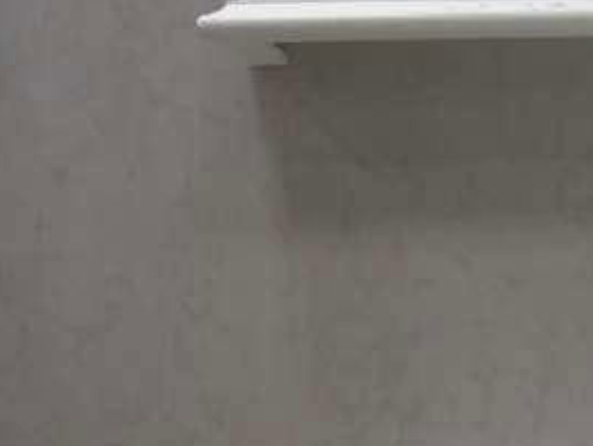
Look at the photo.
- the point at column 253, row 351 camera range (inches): 28.4
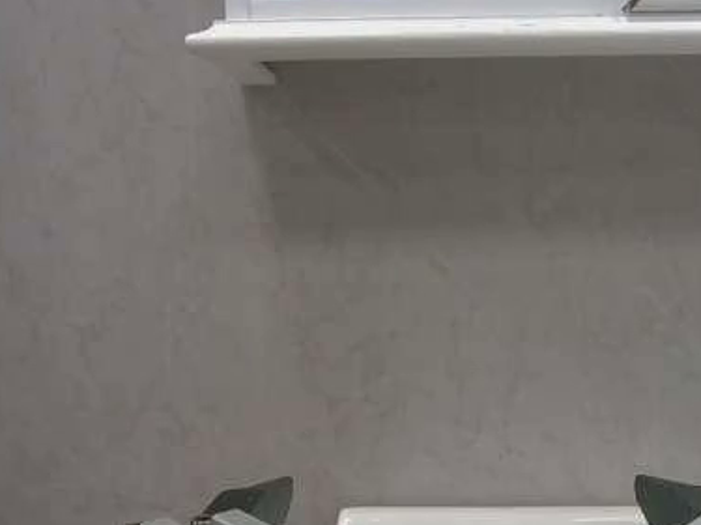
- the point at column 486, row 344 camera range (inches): 24.5
